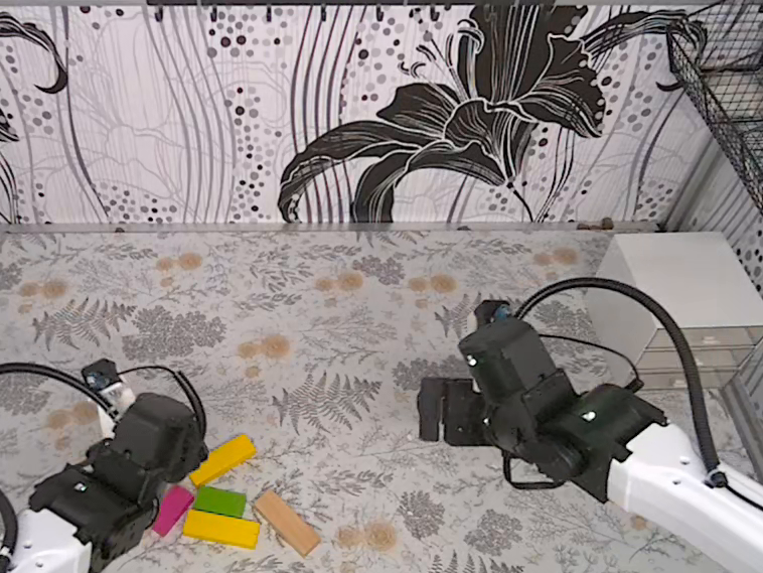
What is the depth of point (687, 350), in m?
0.597
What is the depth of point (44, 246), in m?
1.220
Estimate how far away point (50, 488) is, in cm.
59.9
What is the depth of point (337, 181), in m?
1.210
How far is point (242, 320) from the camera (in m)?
1.119
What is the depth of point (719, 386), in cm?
103.9
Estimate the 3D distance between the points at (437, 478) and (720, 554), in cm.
46.2
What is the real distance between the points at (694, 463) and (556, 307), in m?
0.625
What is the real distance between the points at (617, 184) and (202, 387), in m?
0.759
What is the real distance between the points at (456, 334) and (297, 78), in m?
0.443
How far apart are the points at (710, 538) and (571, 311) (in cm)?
65.6
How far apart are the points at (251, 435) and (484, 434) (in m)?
0.373
